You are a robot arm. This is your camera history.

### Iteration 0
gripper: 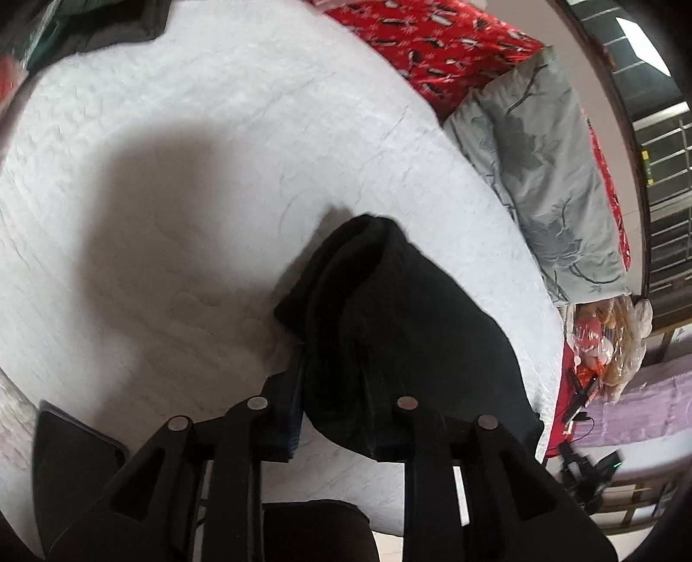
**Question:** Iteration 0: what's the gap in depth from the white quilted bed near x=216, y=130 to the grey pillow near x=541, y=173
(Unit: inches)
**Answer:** Just about 7.4in.

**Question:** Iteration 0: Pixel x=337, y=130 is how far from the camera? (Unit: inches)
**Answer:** Maybe 8.0in.


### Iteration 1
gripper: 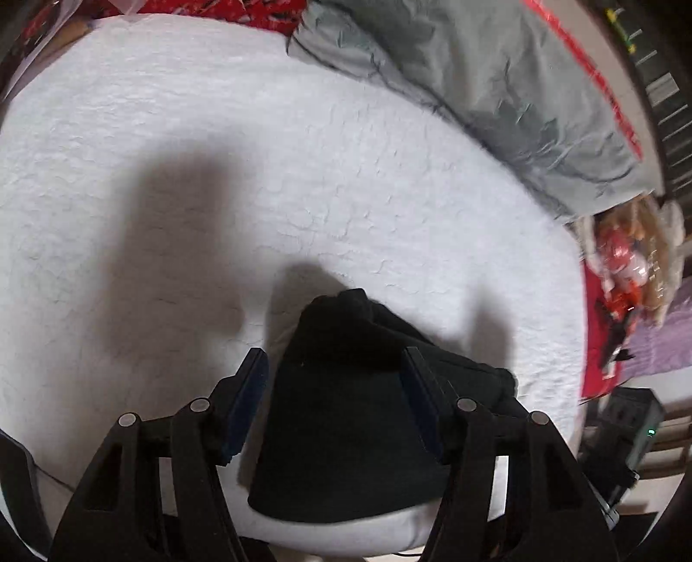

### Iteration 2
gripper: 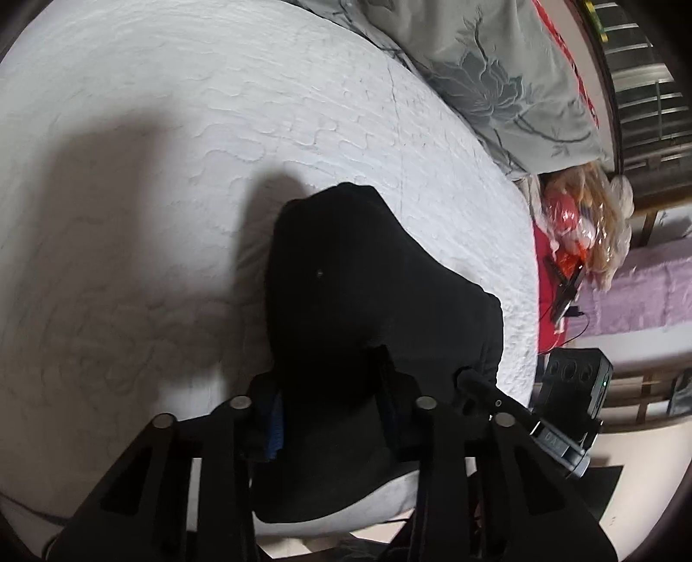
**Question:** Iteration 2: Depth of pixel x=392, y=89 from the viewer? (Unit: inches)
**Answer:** Around 8.7in.

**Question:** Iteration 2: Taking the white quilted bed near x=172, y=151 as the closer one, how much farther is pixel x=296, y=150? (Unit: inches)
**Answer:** by 1.6in

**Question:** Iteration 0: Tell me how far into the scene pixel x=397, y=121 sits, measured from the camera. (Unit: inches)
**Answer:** Depth: 10.4in.

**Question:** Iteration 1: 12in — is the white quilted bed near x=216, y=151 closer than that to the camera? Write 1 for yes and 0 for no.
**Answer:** 1

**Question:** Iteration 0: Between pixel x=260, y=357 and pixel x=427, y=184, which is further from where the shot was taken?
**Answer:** Pixel x=427, y=184, by depth.

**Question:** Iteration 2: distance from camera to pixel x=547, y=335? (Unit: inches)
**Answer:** Pixel x=547, y=335 sits about 24.4in away.

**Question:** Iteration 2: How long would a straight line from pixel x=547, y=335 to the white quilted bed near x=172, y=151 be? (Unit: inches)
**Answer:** That's roughly 36.6in.

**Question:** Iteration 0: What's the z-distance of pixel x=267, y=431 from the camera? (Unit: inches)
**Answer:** It's roughly 2.7in from the lens.

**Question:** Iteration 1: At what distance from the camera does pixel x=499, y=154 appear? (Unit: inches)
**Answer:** It's roughly 13.3in from the lens.

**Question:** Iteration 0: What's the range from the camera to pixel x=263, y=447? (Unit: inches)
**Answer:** About 2.5in.

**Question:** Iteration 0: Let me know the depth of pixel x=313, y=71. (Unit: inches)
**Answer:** The camera is 8.3in from pixel x=313, y=71.

